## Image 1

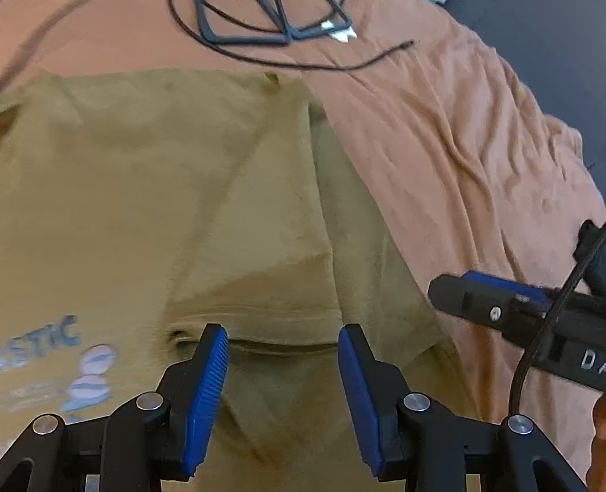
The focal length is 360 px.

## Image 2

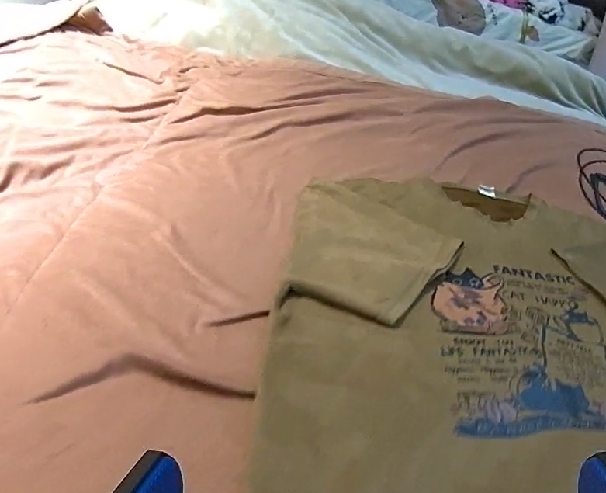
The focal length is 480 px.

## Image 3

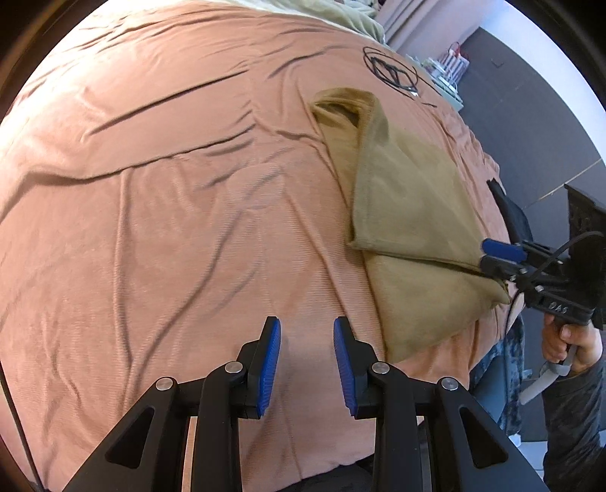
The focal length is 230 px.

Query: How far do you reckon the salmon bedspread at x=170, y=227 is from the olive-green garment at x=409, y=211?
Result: Close to 219 millimetres.
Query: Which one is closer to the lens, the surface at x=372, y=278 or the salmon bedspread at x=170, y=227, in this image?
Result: That's the salmon bedspread at x=170, y=227.
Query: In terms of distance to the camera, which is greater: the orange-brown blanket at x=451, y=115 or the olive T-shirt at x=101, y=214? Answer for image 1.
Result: The farther one is the orange-brown blanket.
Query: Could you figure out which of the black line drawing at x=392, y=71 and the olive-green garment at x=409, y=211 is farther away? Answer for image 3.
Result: Looks like the black line drawing.
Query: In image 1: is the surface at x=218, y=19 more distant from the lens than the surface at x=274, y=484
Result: Yes.
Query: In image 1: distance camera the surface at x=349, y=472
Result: 146 millimetres from the camera.
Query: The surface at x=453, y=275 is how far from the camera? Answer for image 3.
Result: 221 millimetres from the camera.
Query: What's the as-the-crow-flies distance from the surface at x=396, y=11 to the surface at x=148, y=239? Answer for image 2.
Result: 948 millimetres
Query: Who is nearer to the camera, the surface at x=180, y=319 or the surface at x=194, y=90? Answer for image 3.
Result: The surface at x=180, y=319, I think.
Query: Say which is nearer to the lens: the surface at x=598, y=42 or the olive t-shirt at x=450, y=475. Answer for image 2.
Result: That would be the olive t-shirt at x=450, y=475.
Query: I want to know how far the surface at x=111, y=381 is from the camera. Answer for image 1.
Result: 135 millimetres.
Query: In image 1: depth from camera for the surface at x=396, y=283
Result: It's about 200 millimetres away.
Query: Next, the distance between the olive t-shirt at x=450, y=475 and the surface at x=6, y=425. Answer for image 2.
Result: 330 millimetres or so.
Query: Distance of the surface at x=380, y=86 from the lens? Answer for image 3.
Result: 421 millimetres or so.
